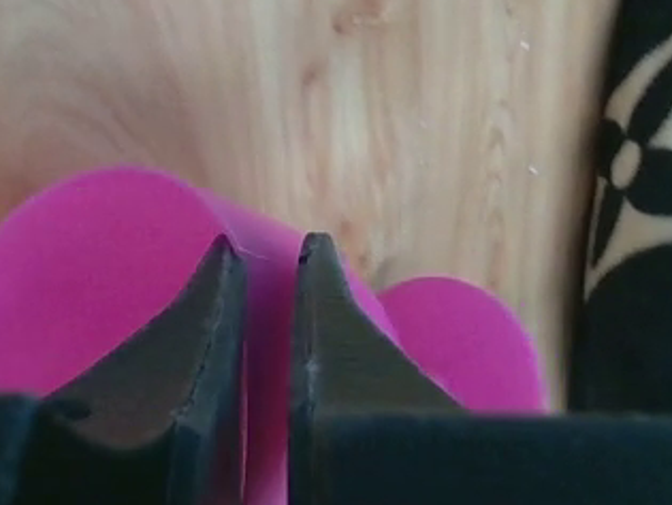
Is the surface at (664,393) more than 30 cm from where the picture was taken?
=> Yes
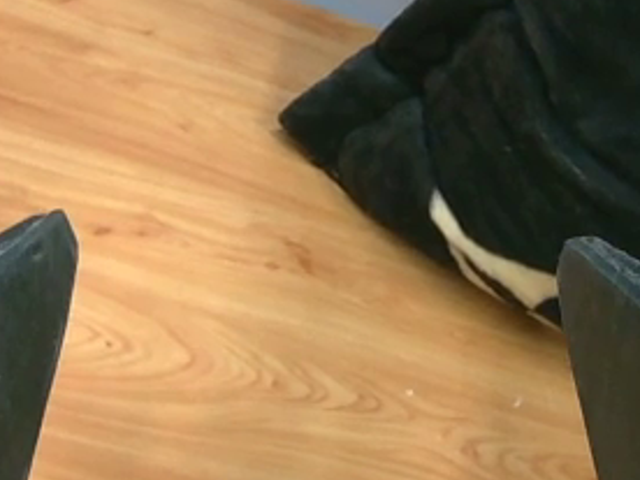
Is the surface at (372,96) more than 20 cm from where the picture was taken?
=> Yes
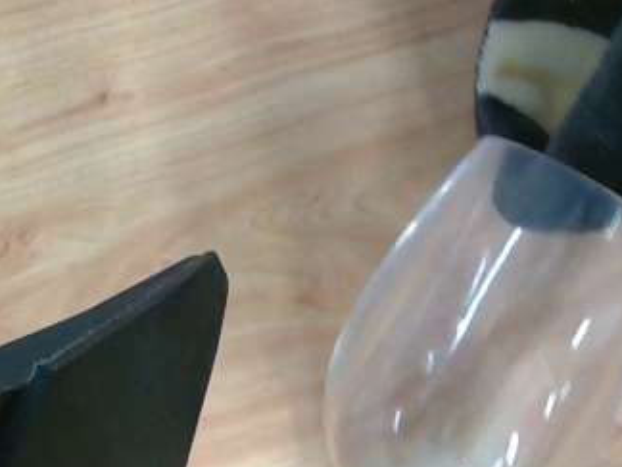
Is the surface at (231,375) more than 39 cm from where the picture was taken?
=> No
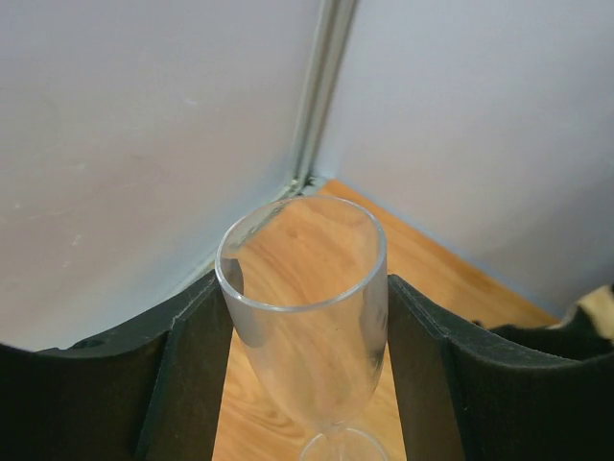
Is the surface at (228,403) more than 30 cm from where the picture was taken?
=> Yes
